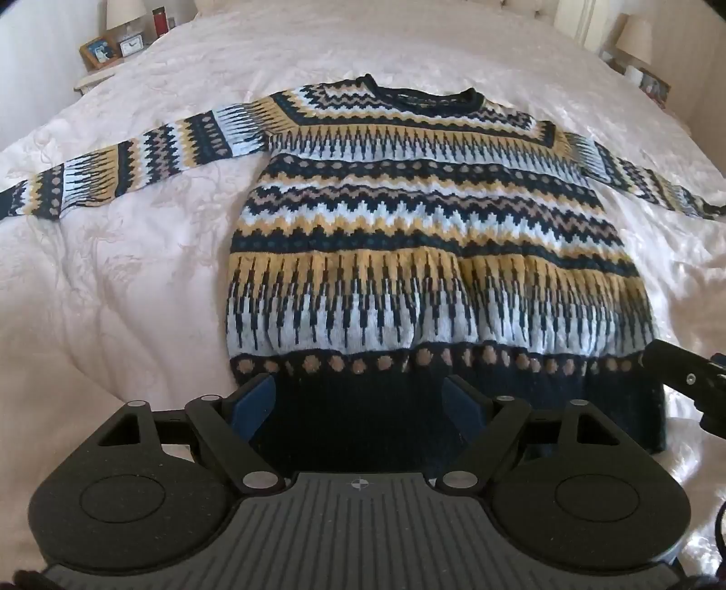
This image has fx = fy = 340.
Q: Can the camera see the knitted sweater right now? (Y/N)
A: Y
Q: Is the spot at pixel (464, 416) in front of the spot at pixel (437, 292), as seen from the camera? (Y/N)
A: Y
Q: Could you estimate how far the white bedspread at pixel (135, 272) is from the camera, in m? (Use "absent" if it's out of view.)
A: 0.238
